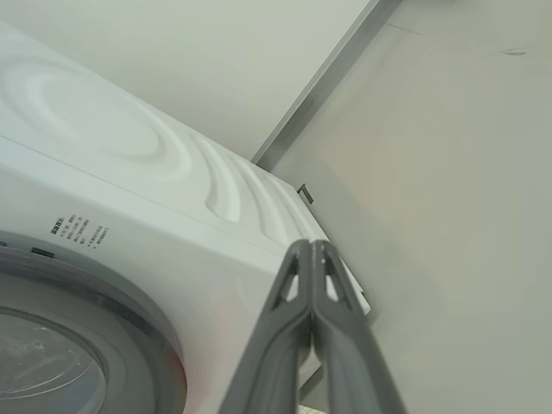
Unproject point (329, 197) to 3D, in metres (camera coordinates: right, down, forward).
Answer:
(0.116, -0.021, 0.827)

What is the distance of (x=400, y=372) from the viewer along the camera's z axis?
1.725ft

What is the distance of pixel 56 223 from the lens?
36.7 cm

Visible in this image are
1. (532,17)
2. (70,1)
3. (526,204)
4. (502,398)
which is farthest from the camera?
(70,1)

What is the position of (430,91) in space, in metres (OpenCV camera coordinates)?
(0.294, -0.219, 0.722)

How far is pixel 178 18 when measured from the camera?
80.8 cm

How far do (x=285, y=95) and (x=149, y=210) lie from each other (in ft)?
2.116

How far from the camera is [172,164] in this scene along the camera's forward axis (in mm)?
550

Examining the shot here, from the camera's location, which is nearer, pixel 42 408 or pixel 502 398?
pixel 502 398

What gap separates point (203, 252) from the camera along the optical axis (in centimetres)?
43.0

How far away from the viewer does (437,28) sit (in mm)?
783

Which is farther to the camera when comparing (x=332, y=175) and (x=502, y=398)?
(x=332, y=175)

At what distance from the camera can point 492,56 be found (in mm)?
638

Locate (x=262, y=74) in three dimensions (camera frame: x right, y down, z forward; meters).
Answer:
(-0.032, -0.312, 0.924)

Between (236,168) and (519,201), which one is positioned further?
(236,168)

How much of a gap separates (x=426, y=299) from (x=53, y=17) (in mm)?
828

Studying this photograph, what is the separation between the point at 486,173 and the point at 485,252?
12.4 centimetres

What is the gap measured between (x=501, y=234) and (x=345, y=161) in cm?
40.1

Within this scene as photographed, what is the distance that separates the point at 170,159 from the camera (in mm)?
561

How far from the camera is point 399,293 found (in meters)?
0.583

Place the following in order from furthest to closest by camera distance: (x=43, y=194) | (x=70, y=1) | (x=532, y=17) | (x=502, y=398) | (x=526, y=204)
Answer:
(x=70, y=1), (x=532, y=17), (x=526, y=204), (x=502, y=398), (x=43, y=194)

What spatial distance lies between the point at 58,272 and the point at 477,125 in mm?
602

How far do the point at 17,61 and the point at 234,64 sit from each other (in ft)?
1.573
